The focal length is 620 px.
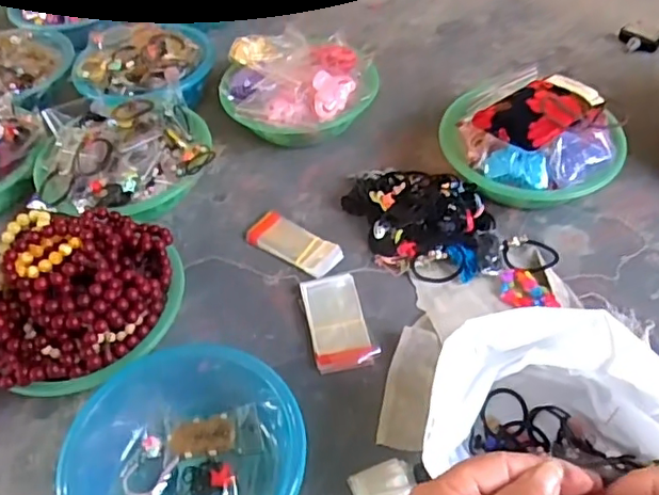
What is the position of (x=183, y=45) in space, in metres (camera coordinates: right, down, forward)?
(-0.235, -0.326, 1.005)

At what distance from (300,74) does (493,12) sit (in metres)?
0.508

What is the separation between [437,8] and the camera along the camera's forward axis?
1.244 metres

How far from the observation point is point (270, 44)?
0.981 m

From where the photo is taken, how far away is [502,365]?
59.0 cm

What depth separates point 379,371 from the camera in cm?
70.0

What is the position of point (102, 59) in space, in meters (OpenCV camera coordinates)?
(-0.363, -0.301, 0.997)

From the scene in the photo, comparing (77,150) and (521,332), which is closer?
(521,332)

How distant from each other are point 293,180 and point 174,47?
0.299m

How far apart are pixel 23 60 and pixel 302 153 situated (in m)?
0.505

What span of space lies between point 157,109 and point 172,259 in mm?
287

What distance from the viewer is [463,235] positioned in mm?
776

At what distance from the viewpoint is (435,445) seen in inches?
20.49

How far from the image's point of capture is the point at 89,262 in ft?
2.141

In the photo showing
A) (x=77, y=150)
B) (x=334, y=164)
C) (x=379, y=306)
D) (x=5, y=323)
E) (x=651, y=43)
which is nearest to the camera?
(x=5, y=323)

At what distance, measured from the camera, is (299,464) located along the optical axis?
22.72 inches

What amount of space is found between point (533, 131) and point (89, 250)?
0.526 m

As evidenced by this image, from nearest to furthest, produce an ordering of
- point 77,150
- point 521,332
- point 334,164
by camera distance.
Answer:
1. point 521,332
2. point 77,150
3. point 334,164

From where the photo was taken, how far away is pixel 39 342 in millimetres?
643

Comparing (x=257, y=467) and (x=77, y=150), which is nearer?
(x=257, y=467)

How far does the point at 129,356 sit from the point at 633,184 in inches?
28.04

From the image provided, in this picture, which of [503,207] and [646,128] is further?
[646,128]

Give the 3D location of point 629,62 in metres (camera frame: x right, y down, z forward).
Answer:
(0.517, -0.318, 1.072)
